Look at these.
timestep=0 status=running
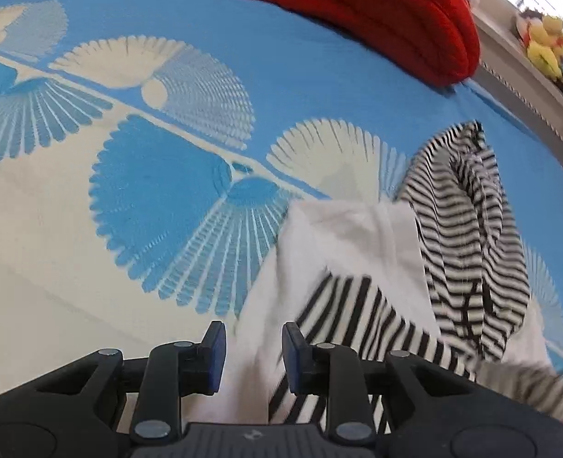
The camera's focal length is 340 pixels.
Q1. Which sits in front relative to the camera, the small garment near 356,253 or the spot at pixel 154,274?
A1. The spot at pixel 154,274.

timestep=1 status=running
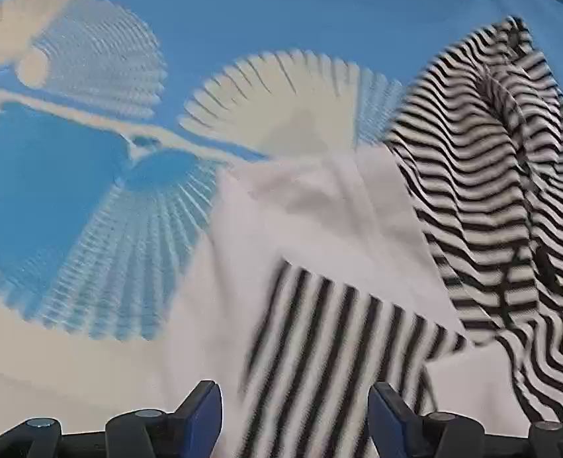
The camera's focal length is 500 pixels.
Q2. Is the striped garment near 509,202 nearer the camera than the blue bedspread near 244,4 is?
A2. Yes.

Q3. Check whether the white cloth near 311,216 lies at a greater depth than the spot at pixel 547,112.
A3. No.

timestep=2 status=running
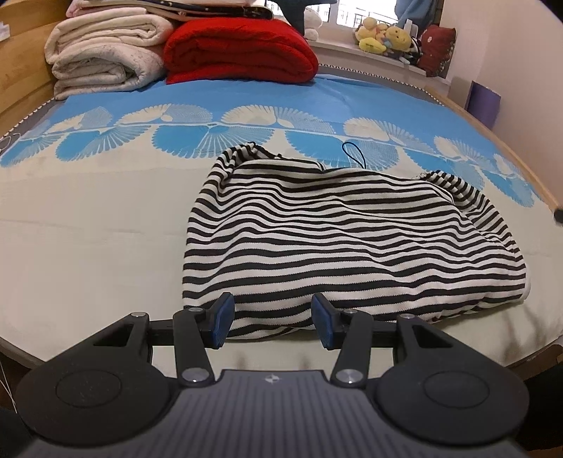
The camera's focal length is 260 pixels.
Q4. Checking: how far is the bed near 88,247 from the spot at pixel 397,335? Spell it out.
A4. Thirty-seven centimetres.

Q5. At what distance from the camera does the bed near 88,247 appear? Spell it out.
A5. Twenty-nine centimetres.

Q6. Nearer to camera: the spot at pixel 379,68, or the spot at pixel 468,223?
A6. The spot at pixel 468,223.

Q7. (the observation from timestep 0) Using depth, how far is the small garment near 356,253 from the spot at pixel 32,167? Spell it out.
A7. Thirty-two centimetres.

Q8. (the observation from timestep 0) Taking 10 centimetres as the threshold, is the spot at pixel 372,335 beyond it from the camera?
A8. Yes.

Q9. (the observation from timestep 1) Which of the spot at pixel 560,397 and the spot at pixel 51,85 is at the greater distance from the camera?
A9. The spot at pixel 51,85.

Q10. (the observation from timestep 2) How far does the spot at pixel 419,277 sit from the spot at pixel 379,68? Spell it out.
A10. One hundred forty-eight centimetres.

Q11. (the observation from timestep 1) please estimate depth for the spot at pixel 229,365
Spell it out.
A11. Twenty-seven centimetres.

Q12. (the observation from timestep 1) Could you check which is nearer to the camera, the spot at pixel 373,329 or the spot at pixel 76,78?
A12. The spot at pixel 373,329.

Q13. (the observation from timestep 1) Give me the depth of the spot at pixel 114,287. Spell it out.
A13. Twenty-eight centimetres.

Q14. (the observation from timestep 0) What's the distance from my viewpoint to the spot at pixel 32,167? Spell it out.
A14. Twenty-five centimetres.

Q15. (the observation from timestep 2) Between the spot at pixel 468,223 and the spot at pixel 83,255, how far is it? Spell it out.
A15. Fifty-seven centimetres.

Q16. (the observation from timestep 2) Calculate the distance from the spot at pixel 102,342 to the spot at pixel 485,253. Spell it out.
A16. Forty-one centimetres.

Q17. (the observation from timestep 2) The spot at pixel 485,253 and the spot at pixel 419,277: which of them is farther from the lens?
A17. The spot at pixel 485,253.

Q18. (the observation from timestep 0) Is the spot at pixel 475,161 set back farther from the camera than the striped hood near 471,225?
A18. Yes.

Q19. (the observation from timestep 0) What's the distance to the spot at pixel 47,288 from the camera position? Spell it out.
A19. Twenty-one centimetres.

